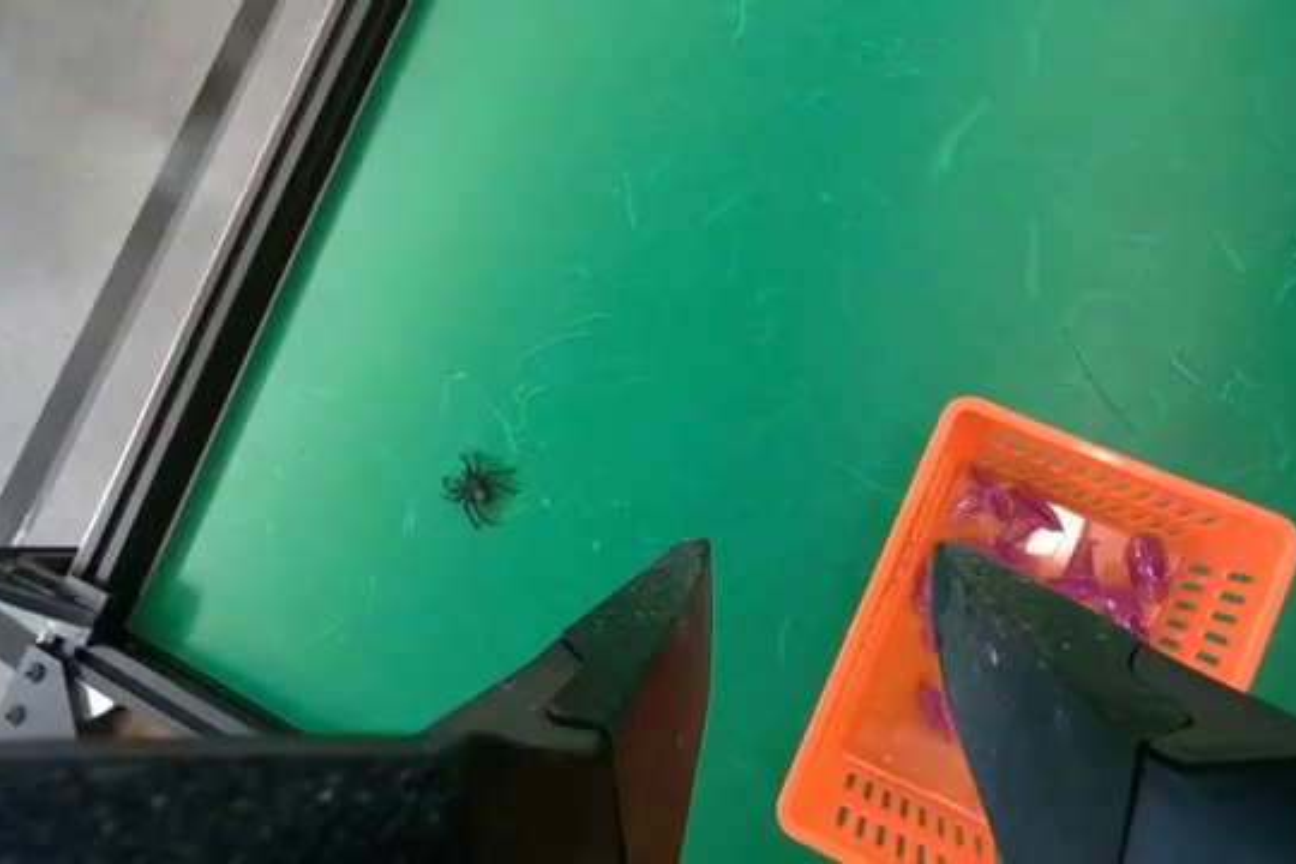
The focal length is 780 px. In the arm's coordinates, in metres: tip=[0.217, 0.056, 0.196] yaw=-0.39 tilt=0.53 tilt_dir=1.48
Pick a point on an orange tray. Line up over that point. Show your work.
Orange tray: at (877, 802)
Where the gripper would land: (867, 566)
Error right in the image ~ 0.003 m
Error up in the image ~ -0.084 m
Image right, in the arm's axes = (cos(yaw), sin(yaw)) = (cos(-0.39), sin(-0.39)) = (0.925, -0.380)
Image up, in the arm's axes = (-sin(yaw), cos(yaw)) = (0.380, 0.925)
Move = error right * image right + error up * image up = 0.003 * (0.925, -0.380) + (-0.084) * (0.380, 0.925) = (-0.029, -0.079) m
Target = tip + move = (0.217, 0.056) + (-0.029, -0.079) = (0.188, -0.023) m
Length of the move = sqrt((-0.029)**2 + (-0.079)**2) = 0.084 m
Lined up already (within 0.02 m)? 0.084 >= 0.02, so no
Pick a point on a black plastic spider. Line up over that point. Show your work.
Black plastic spider: at (476, 490)
Where the gripper would land: (867, 566)
Error right in the image ~ -0.168 m
Error up in the image ~ 0.033 m
Image right, in the arm's axes = (cos(yaw), sin(yaw)) = (cos(-0.39), sin(-0.39)) = (0.925, -0.380)
Image up, in the arm's axes = (-sin(yaw), cos(yaw)) = (0.380, 0.925)
Move = error right * image right + error up * image up = -0.168 * (0.925, -0.380) + 0.033 * (0.380, 0.925) = (-0.143, 0.094) m
Target = tip + move = (0.217, 0.056) + (-0.143, 0.094) = (0.074, 0.150) m
Length of the move = sqrt((-0.143)**2 + 0.094**2) = 0.171 m
Lined up already (within 0.02 m)? 0.171 >= 0.02, so no
